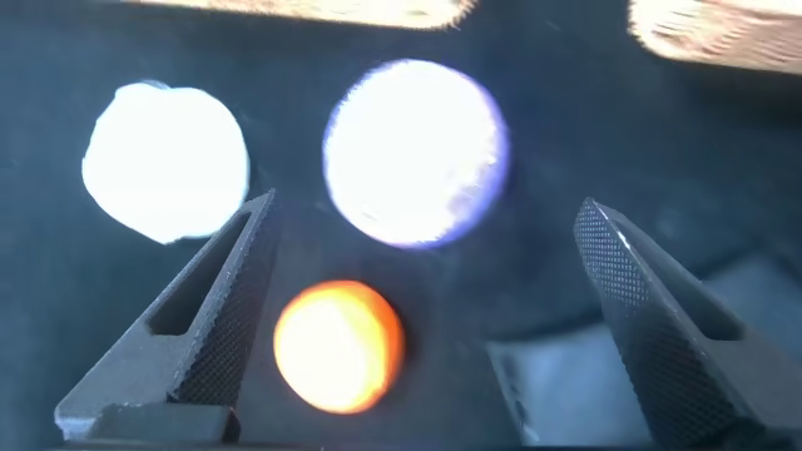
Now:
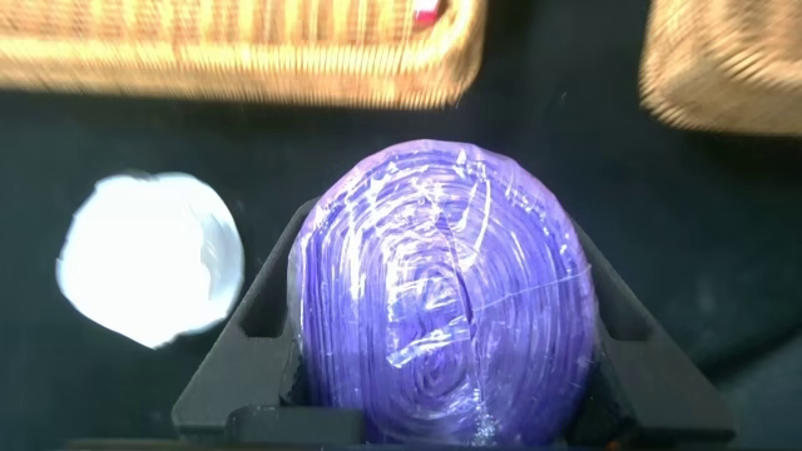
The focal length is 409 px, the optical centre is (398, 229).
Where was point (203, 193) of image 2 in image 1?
[215, 103]
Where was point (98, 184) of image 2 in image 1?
[118, 91]
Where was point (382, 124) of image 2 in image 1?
[385, 43]
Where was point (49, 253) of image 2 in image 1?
[77, 154]
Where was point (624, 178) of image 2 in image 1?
[609, 106]
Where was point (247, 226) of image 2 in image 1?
[253, 137]
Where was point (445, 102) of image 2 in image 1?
[447, 24]
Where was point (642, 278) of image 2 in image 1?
[615, 203]
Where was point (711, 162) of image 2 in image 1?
[694, 93]
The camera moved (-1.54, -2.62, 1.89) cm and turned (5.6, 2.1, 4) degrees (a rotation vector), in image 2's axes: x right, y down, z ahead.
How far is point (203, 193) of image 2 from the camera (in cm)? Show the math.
In image 1: (215, 103)
Lens distortion: small
With the camera's turn undone = (215, 103) rotated by (-5.6, -2.1, -4) degrees = (194, 157)
Disparity in y = 157 - 193 = -36 px
Pixels from centre = 157 - 229 = -72 px
Depth = (focal length * move down - pixels from centre * move ahead) / disparity = (409 * (-2.62) - (-72) * 1.89) / (-36) = (-1071.58 - (-136.08)) / (-36) = -935.5 / (-36) = 26.0 cm
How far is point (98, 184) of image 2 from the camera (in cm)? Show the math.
In image 1: (118, 91)
Lens distortion: small
With the camera's turn undone = (118, 91) rotated by (-5.6, -2.1, -4) degrees = (95, 151)
Disparity in y = 151 - 184 = -33 px
Pixels from centre = 151 - 229 = -78 px
Depth = (focal length * move down - pixels from centre * move ahead) / disparity = (409 * (-2.62) - (-78) * 1.89) / (-33) = (-1071.58 - (-147.42)) / (-33) = -924.16 / (-33) = 28.0 cm
